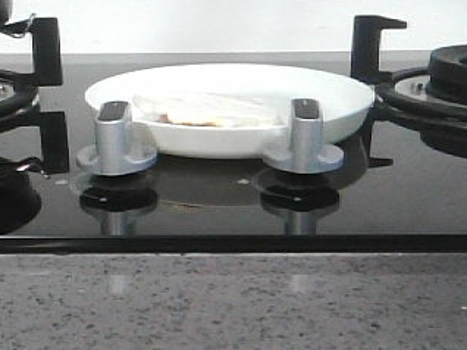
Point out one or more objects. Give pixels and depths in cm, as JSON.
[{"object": "fried egg", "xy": [169, 108], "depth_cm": 39.1}]
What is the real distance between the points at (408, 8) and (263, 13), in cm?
15.4
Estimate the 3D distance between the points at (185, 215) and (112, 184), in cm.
50.4
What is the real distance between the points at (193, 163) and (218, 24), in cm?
42.1
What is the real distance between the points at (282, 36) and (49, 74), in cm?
33.0
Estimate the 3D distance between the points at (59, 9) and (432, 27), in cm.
40.0
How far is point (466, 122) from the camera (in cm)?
45.8
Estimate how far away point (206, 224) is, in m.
0.865
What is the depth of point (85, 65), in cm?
79.6
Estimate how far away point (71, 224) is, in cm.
86.8
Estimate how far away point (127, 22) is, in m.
0.776
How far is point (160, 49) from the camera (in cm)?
78.8
